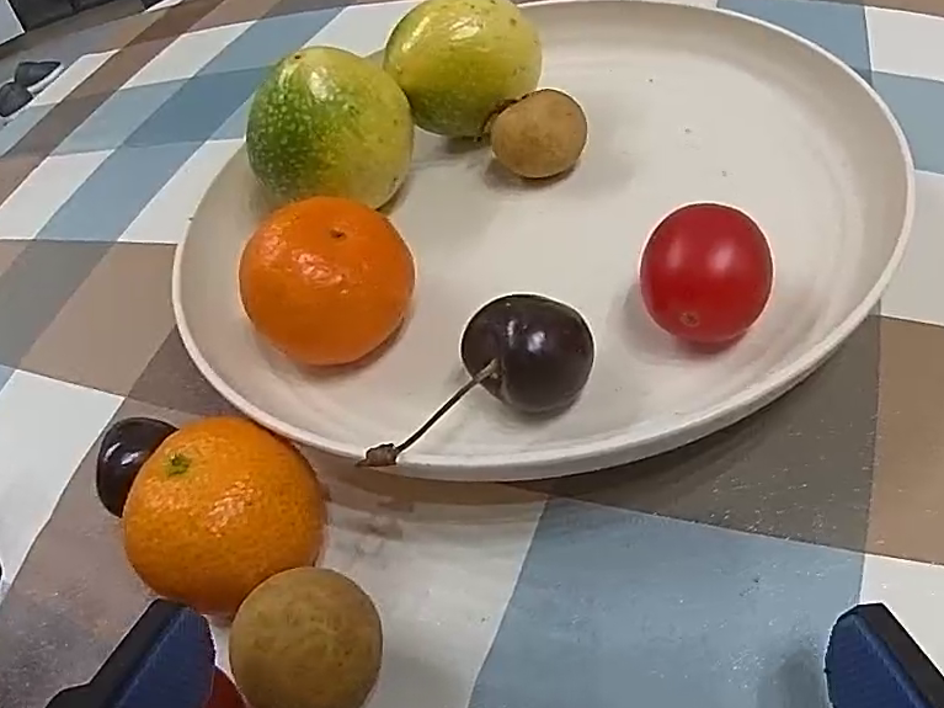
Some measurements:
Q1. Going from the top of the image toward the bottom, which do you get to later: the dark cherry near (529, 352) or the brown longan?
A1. the dark cherry

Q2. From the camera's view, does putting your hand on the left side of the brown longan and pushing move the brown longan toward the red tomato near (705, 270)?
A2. yes

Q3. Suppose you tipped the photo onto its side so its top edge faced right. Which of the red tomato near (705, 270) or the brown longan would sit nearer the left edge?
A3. the red tomato

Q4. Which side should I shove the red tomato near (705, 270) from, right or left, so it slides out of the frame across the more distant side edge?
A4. right

